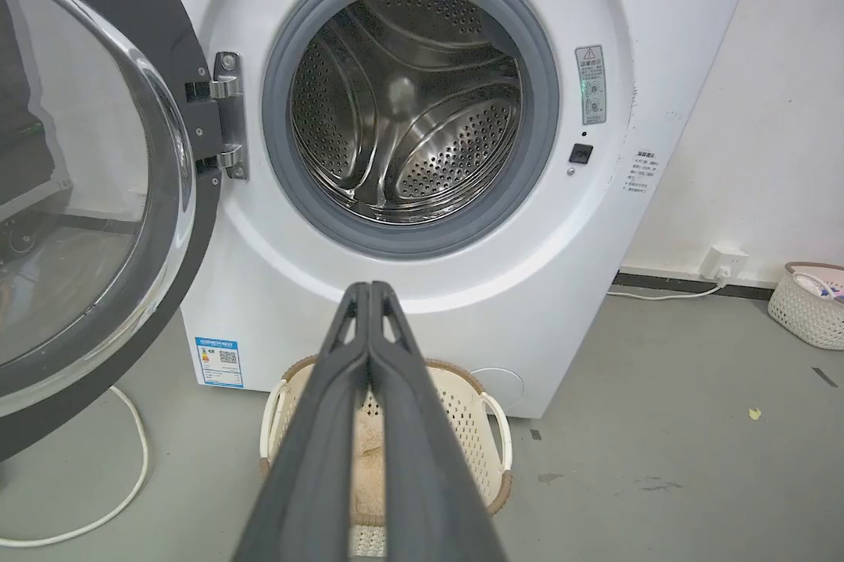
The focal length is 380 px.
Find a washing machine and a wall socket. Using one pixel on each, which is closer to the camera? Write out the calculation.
Washing machine: at (214, 157), depth ≈ 42.5 cm
Wall socket: at (724, 256), depth ≈ 104.5 cm
Comparison: 42.5 < 104.5
Closer to the camera: washing machine
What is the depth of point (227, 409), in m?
0.660
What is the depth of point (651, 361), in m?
0.869
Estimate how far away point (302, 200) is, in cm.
49.1
